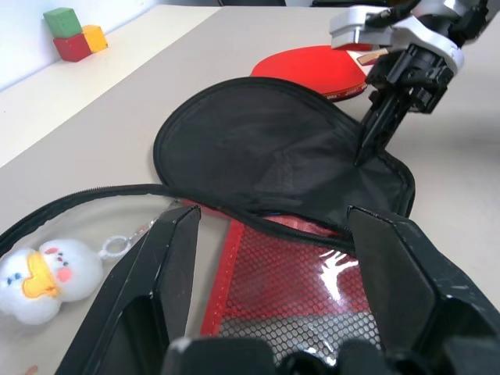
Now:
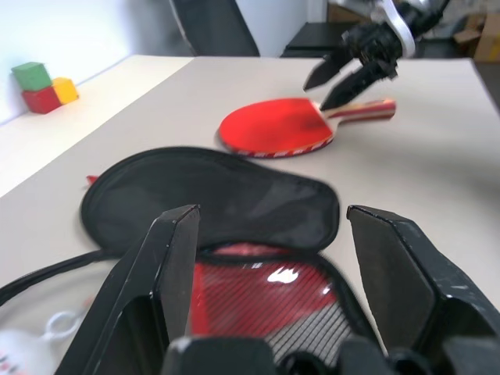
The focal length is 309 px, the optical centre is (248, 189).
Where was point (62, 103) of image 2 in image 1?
[92, 51]
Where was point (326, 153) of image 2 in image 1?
[360, 100]
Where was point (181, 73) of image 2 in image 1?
[208, 22]
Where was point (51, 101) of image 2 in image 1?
[82, 49]
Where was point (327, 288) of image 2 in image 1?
hidden
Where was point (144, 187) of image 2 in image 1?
[181, 128]
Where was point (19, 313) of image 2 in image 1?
[75, 234]
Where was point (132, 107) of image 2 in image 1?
[162, 55]
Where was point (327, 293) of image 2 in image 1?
hidden
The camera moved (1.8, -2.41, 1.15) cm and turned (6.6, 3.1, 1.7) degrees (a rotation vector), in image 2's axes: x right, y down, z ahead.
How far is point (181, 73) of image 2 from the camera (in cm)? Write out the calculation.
In image 1: (208, 22)
Lens distortion: small
With the camera's turn undone = (208, 22) rotated by (-6.6, -3.1, -1.7) degrees = (189, 66)
Parallax in x = 189 - 181 = 8 px, too small to triangulate
Estimated depth ≈ 67.8 cm
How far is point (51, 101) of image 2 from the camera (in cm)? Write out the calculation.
In image 1: (82, 49)
Lens distortion: small
With the camera's turn undone = (82, 49) rotated by (-6.6, -3.1, -1.7) degrees = (64, 91)
Parallax in x = 64 - 51 = 13 px
Pixels from centre = 64 - 248 = -184 px
Depth = (focal length · move right - pixels from centre · move ahead) / parallax = (309 · 1.8 - (-184) · 1.15) / 13 = (556.2 - (-211.6)) / 13 = 767.8 / 13 = 59.1 cm
